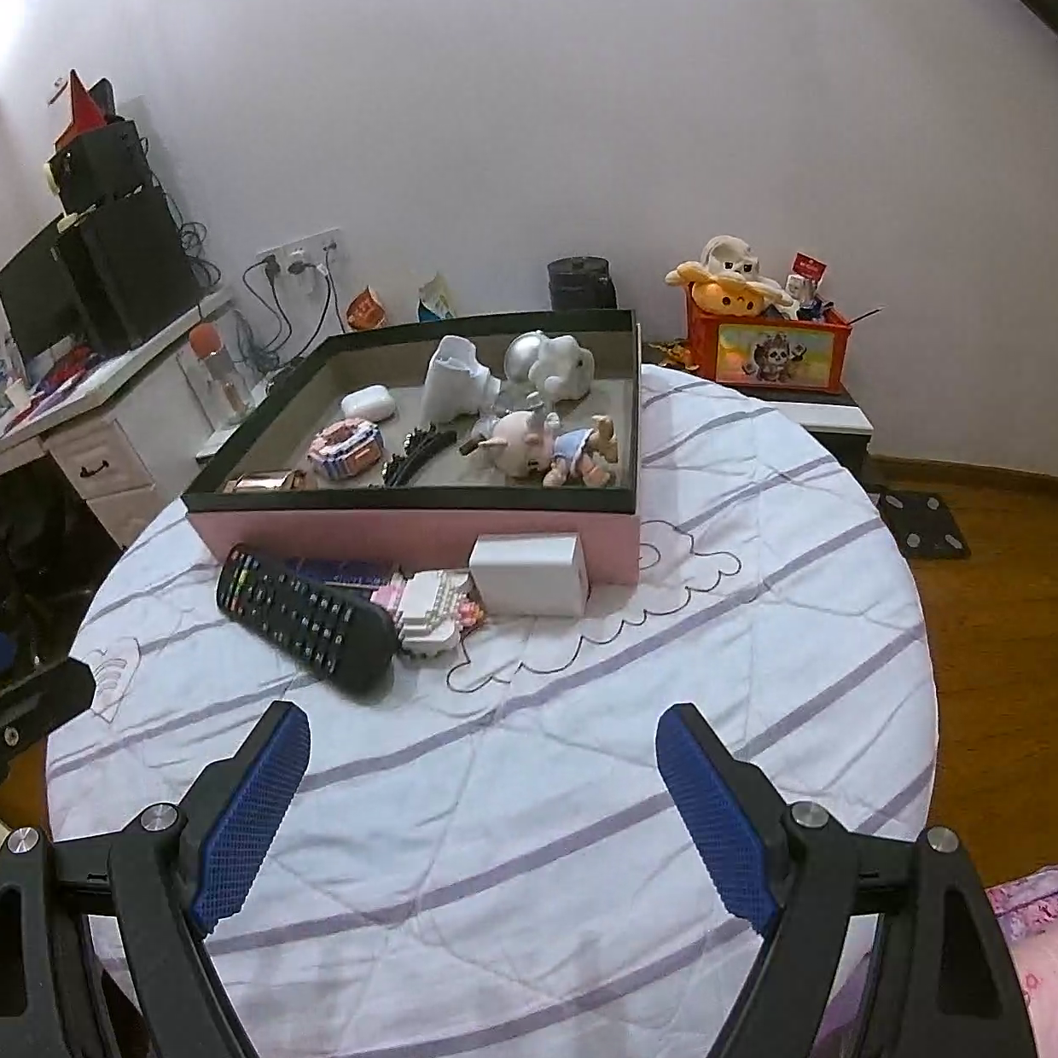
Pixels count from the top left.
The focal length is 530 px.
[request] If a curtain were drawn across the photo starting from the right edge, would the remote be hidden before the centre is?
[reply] no
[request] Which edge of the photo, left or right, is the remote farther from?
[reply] right
